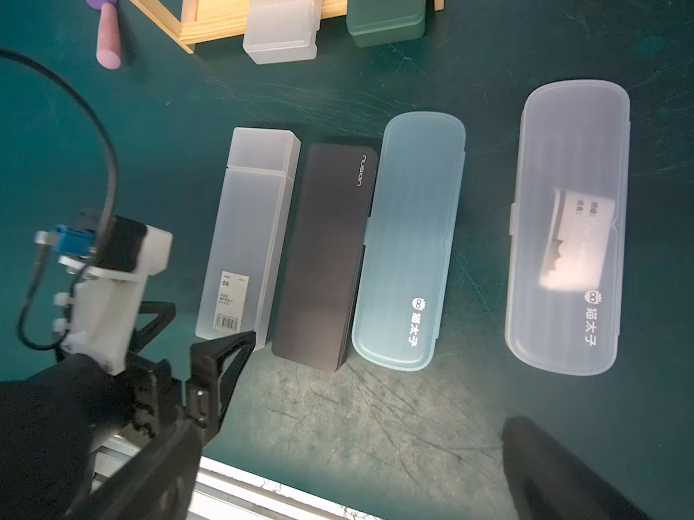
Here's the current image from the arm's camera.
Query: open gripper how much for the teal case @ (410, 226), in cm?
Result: Width-wise, the teal case @ (410, 226) comes in at 7.6 centimetres.
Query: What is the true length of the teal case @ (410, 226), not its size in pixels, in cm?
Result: Based on the photo, the length of the teal case @ (410, 226) is estimated at 21.8 centimetres.
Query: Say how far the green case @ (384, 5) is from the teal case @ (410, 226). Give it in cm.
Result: The segment joining the green case @ (384, 5) and the teal case @ (410, 226) has a length of 18.5 centimetres.
